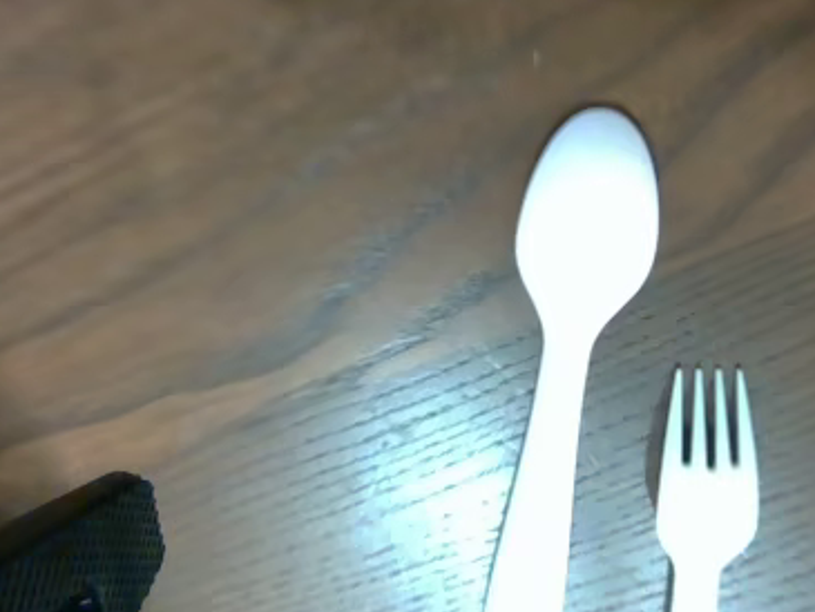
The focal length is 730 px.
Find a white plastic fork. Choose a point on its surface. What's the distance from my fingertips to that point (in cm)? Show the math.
Where the fingertips would meet: at (489, 542), depth ~ 9.5 cm
White plastic fork: at (708, 492), depth ~ 18.6 cm
Ahead = object depth - fingertip depth = 18.6 - 9.5 = 9.1 cm
Right of the fingertips ~ 5.6 cm
Down from the fingertips ~ 2.1 cm
Distance = sqrt(ahead**2 + right**2 + down**2) = sqrt(9.1**2 + 5.6**2 + 2.1**2) = 10.9 cm
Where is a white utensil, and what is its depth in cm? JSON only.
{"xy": [590, 202], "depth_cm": 17.1}
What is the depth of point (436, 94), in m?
0.174
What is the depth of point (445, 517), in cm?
20.5
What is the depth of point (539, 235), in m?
0.173
